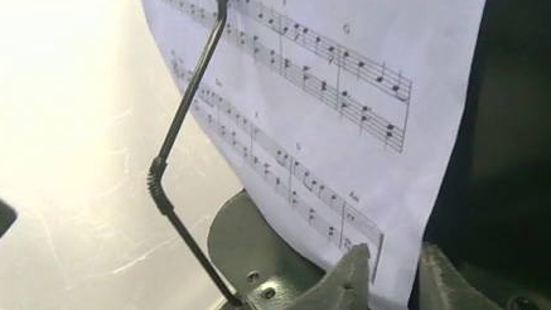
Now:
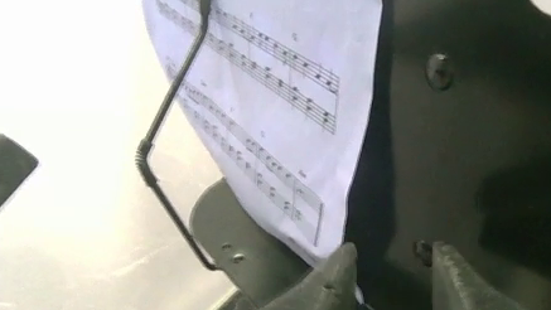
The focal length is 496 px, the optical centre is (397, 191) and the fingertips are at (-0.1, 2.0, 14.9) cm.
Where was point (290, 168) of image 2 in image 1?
[336, 188]
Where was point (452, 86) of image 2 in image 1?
out of view
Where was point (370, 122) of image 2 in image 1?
[457, 140]
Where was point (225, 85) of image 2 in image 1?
[247, 85]
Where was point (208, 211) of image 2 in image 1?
[228, 231]
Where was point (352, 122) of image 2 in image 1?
[430, 139]
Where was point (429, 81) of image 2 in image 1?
out of view
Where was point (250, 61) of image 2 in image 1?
[281, 58]
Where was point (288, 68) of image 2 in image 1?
[335, 68]
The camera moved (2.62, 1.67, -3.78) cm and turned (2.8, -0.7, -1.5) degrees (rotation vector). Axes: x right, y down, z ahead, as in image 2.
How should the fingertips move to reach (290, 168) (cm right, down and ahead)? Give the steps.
In image 1: (336, 188)
Lens distortion: small
Without the rotation = (336, 188) rotated by (-2.8, 0.7, 1.5) degrees = (342, 211)
Disparity in x = 342 - 290 = 52 px
Pixels from centre = 342 - 397 = -55 px
Depth = (focal length * move right - pixels from centre * move ahead) / disparity = (496 * 2.62 - (-55) * (-3.78)) / 52 = (1299.52 - 207.9) / 52 = 1091.62 / 52 = 21.0 cm
Right of the camera = (x - centre x) * depth / focal length = (290 - 397) * 21.0 / 496 = -4.5 cm
Down from the camera = (y - centre y) * depth / focal length = (168 - 191) * 21.0 / 496 = -1.0 cm
Offset = (right, down, depth) - fingertips = (-4.5, -1.0, 21.0) - (-0.1, 2.0, 14.9) = (-4.4, -3.0, 6.1) cm
Between the fingers? no
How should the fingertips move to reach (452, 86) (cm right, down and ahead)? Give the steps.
In image 1: out of view, so can't triangulate
Estimated depth ≈ 13.5 cm
Right of the camera = (x - centre x) * depth / focal length = (452 - 397) * 13.5 / 496 = 1.5 cm
Down from the camera = (y - centre y) * depth / focal length = (86 - 191) * 13.5 / 496 = -2.9 cm
Offset = (right, down, depth) - fingertips = (1.5, -2.9, 13.5) - (-0.1, 2.0, 14.9) = (1.6, -4.9, -1.4) cm
Between the fingers? no
